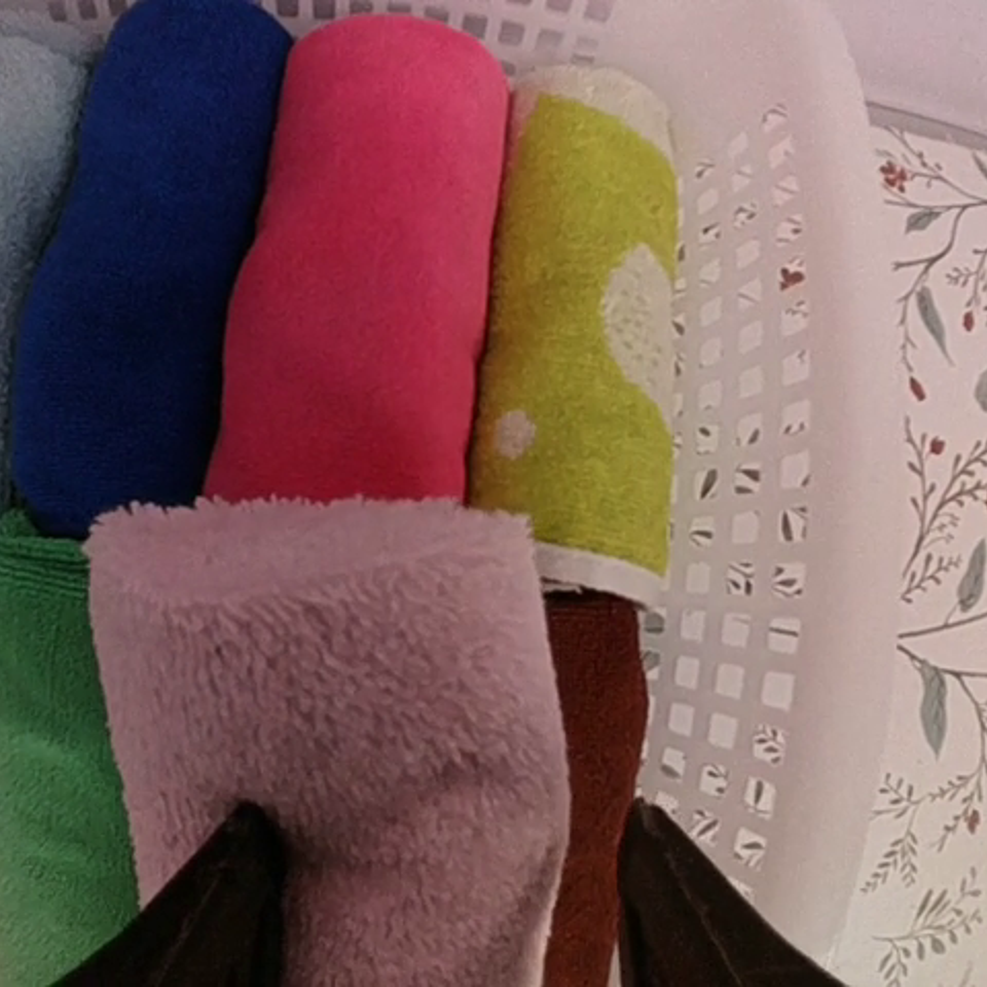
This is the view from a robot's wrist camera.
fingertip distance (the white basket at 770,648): 70 mm
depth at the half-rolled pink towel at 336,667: 74 mm
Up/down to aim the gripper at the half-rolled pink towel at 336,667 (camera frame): up
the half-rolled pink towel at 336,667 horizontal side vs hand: left
